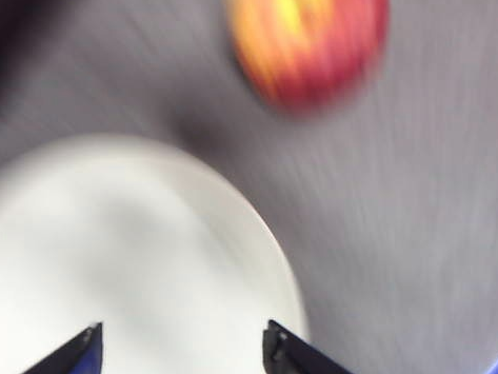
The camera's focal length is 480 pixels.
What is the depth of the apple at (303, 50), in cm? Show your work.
Physical size ≈ 6.4 cm
Opposite edges: (235, 50), (381, 50)
Size in the image = 381 − 235 = 146 px
Distance from the camera = focal length × physical size / size in the image = 480 × 6.4 / 146 = 21.0 cm
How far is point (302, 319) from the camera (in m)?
0.249
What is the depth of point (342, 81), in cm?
20.9
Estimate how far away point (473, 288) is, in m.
0.235
